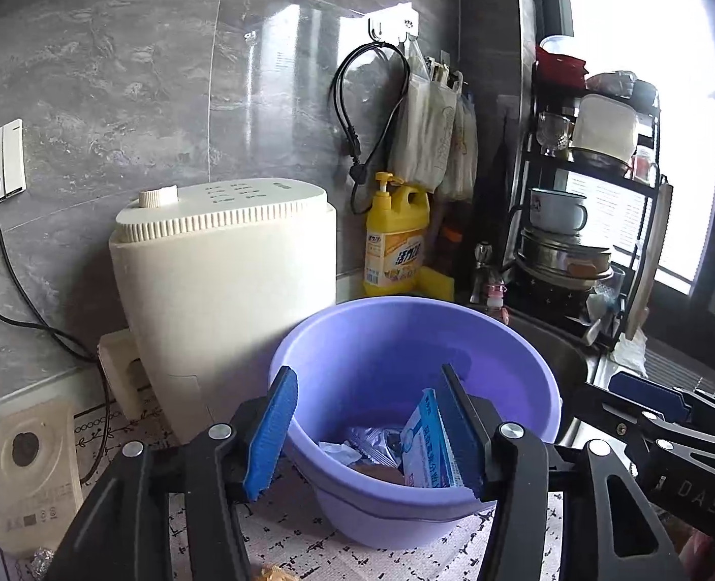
Between pixel (536, 498) and pixel (142, 298), which is at greater depth?
=> Pixel (142, 298)
How far does the camera sit from pixel (238, 266)?
=> ~7.9 inches
closest to cam between pixel (107, 415) and pixel (601, 350)?
=> Pixel (107, 415)
What's the depth of pixel (242, 291) in this frame?
=> ~8.2 inches
depth from camera for pixel (277, 143)
=> ~16.4 inches
